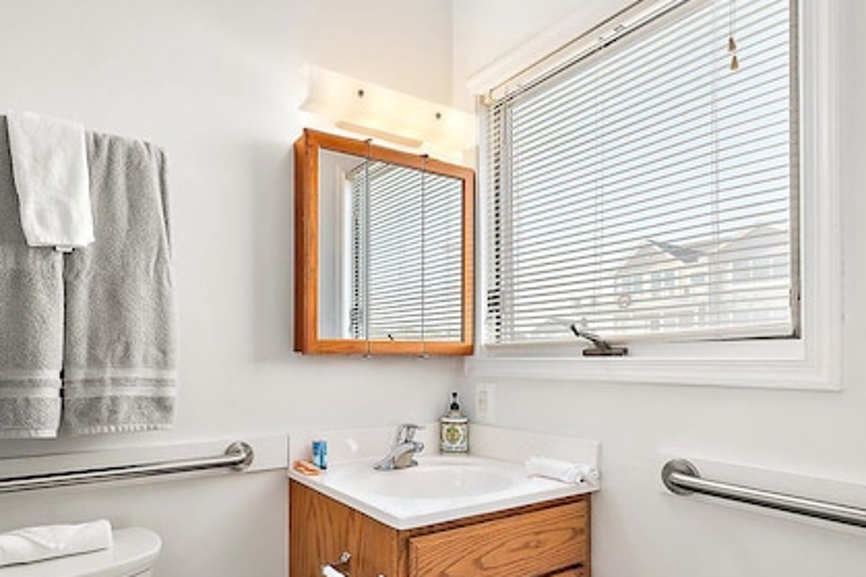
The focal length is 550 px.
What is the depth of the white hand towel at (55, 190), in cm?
111.6
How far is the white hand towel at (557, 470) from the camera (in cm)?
138.6
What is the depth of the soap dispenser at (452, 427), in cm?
173.2
